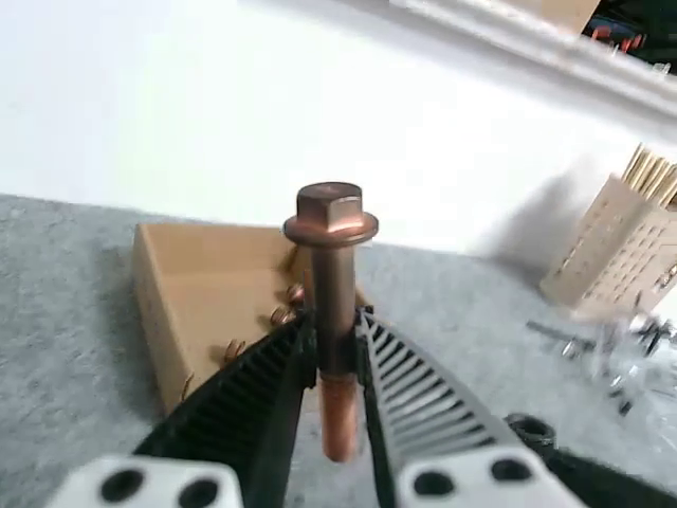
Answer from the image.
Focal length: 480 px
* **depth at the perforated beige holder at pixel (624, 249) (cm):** 58.2
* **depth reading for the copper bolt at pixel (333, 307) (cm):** 11.6
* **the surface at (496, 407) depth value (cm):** 39.1
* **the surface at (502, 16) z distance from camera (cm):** 46.8
